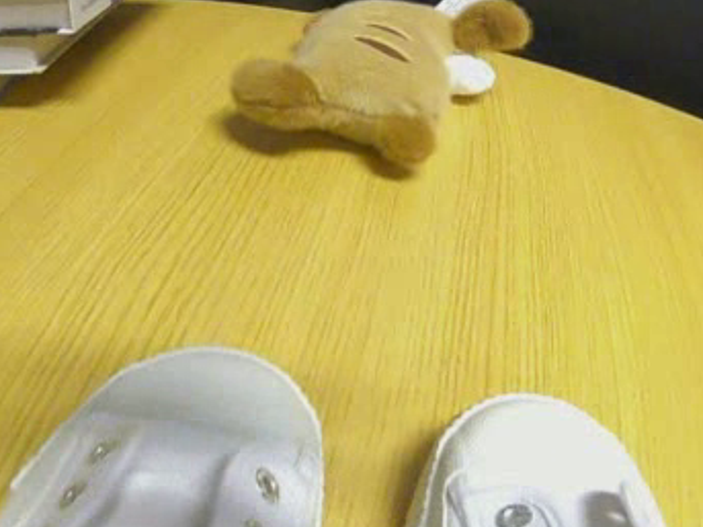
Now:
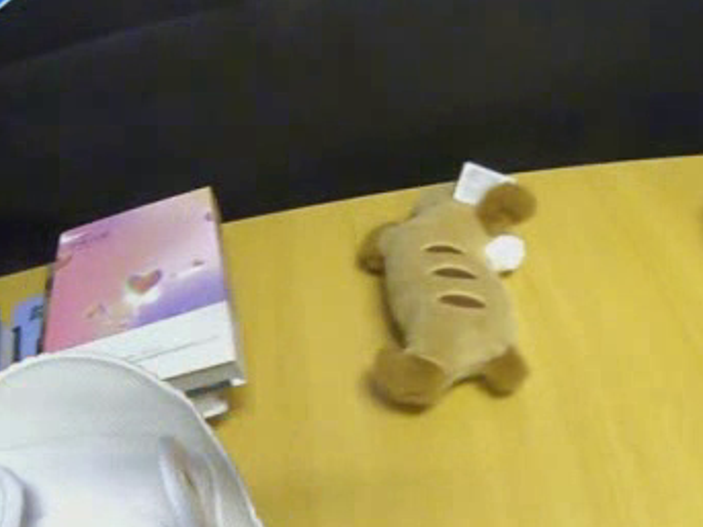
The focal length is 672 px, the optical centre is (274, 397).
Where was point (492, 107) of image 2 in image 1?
out of view
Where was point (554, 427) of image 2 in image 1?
[440, 229]
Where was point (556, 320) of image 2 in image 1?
[501, 153]
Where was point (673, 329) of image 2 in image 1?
[650, 212]
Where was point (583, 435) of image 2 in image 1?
[473, 249]
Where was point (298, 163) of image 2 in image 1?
out of view
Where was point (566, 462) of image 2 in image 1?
[433, 265]
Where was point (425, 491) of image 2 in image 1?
[207, 229]
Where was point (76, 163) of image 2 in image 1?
out of view
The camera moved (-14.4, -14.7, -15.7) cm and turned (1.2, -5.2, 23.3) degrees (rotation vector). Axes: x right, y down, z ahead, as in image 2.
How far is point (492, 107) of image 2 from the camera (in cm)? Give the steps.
In image 1: out of view, so can't triangulate
Depth by eye ≈ 67.0 cm
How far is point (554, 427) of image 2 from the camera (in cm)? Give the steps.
In image 1: (440, 229)
Lens distortion: too large to triangulate
Depth by eye ≈ 47.4 cm
